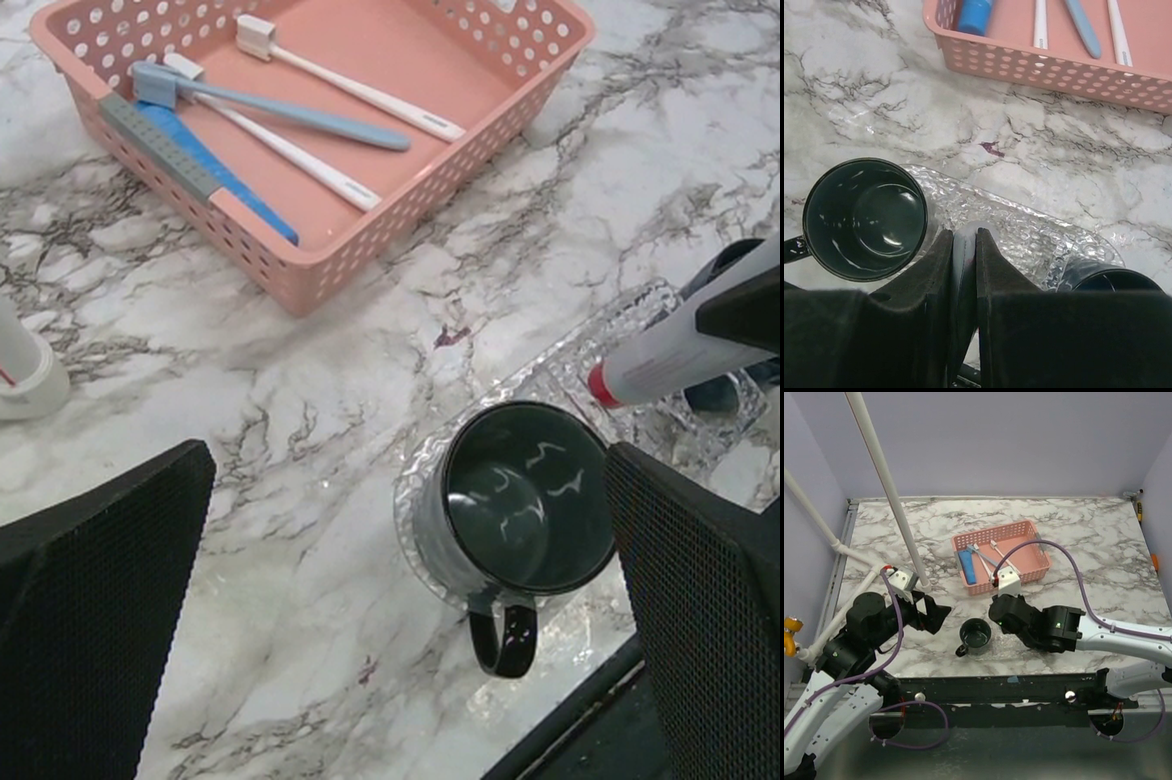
Q1. In this wrist-cam shot, is the long-handled plastic toothbrushes near column 312, row 119 on the left or the right side of the fingers?
A1. left

Q2. Are my finger tips less than 50 cm off from the red collar near column 602, row 385?
A2. Yes

